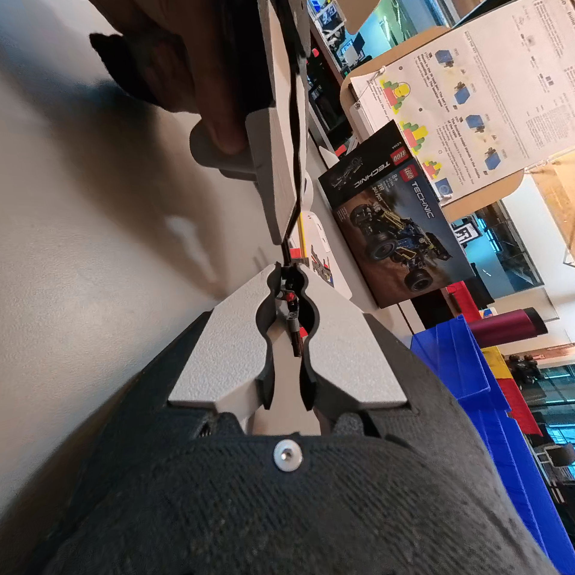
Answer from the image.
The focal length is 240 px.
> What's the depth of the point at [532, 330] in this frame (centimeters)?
47.9 centimeters
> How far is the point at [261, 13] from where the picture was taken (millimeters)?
94 millimeters
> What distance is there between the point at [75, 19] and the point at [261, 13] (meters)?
0.156 meters
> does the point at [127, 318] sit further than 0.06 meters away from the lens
yes
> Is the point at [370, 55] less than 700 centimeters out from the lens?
yes
